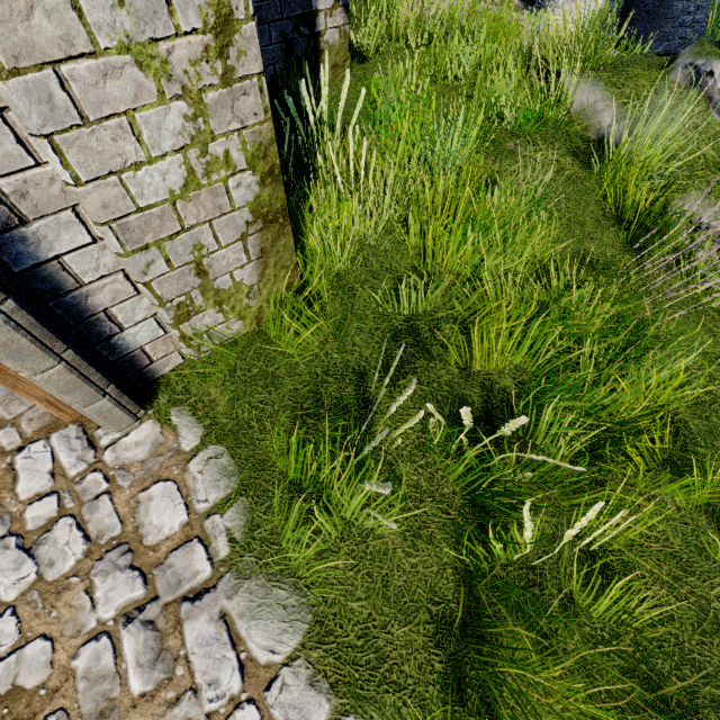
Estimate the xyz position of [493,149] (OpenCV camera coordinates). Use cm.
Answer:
(157, -249, 425)

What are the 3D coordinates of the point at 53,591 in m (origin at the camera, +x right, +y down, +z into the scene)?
(-1.60, 1.21, 1.88)

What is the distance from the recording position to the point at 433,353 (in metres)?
2.70

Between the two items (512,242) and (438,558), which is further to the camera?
(512,242)

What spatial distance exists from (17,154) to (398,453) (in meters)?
2.25

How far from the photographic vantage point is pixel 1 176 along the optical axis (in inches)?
52.8

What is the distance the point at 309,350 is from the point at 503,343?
4.70 ft

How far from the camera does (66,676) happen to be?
170 cm

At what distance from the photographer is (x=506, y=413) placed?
2.50 metres

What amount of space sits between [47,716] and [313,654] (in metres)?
1.20

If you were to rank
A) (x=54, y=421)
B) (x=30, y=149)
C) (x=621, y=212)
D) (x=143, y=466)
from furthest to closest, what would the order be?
1. (x=621, y=212)
2. (x=54, y=421)
3. (x=143, y=466)
4. (x=30, y=149)

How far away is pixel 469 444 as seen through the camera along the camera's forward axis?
234 cm

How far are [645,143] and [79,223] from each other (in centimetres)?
483

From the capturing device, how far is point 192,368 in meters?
2.55

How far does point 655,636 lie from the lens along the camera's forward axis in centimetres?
191

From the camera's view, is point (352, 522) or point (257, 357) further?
point (257, 357)

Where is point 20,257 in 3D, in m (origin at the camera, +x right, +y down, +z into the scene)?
(-1.46, -0.44, 1.55)

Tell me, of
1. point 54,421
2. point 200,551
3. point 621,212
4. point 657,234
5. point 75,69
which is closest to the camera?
point 75,69

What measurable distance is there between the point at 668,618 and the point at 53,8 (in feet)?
12.2

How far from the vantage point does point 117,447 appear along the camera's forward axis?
2.28 metres

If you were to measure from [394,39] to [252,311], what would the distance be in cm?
616

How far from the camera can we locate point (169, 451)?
2268 millimetres

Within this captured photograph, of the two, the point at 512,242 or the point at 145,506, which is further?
the point at 512,242
